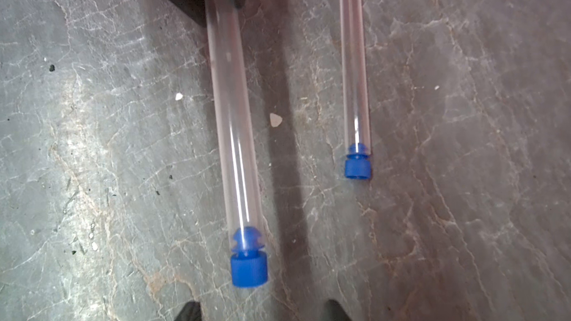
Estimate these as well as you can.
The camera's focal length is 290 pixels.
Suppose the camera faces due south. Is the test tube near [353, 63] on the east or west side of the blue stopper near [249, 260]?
west
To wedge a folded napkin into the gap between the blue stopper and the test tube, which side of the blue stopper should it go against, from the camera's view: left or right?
right
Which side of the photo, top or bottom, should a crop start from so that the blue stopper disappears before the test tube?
bottom
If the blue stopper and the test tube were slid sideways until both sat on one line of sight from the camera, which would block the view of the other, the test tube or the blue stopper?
the blue stopper
